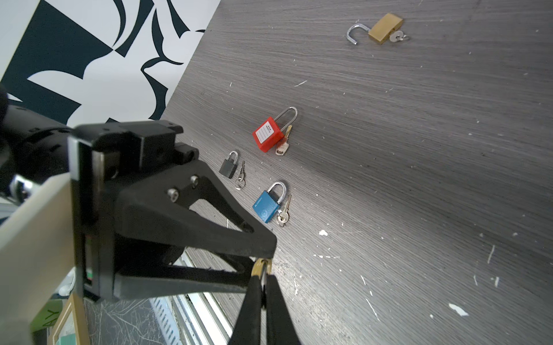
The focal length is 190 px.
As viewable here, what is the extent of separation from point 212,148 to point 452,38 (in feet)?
1.350

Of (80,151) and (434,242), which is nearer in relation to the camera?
(80,151)

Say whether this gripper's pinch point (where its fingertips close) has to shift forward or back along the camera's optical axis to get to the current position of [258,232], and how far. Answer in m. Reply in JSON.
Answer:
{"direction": "forward", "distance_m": 0.021}

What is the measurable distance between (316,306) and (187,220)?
22.5cm

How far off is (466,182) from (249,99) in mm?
356

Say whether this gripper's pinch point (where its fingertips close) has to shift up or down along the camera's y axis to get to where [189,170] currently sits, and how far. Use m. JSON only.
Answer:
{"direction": "up", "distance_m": 0.053}

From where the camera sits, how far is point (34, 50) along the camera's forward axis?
1.441 ft

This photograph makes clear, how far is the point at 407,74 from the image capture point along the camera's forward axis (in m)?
0.256

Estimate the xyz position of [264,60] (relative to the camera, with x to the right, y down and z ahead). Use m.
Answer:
(0.000, -0.230, 0.417)

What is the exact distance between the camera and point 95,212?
9.7 centimetres

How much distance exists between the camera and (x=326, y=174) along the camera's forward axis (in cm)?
27.9

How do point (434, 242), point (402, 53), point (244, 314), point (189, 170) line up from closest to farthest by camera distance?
point (244, 314) < point (189, 170) < point (434, 242) < point (402, 53)

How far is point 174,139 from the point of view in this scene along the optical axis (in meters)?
0.124

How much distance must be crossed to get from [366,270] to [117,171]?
255 millimetres

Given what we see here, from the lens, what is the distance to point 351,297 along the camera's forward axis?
8.92 inches

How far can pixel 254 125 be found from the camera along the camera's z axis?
0.383 m

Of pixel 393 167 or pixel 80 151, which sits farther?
pixel 393 167

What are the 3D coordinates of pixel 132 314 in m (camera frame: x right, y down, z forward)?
(-0.287, 0.288, 0.423)

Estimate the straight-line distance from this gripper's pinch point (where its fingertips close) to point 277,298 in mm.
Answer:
21

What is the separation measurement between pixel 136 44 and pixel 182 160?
62.8cm

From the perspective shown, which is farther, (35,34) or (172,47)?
(172,47)

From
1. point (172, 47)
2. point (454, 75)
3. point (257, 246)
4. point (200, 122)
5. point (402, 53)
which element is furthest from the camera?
point (172, 47)

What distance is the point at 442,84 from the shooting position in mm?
232

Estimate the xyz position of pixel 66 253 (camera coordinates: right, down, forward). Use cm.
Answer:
(-10.0, 3.7, 9.8)

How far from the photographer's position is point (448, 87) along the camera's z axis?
0.229m

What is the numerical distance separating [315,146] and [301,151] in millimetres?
23

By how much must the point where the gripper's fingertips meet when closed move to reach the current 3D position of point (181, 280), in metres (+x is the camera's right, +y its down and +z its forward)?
(-0.044, 0.004, 0.012)
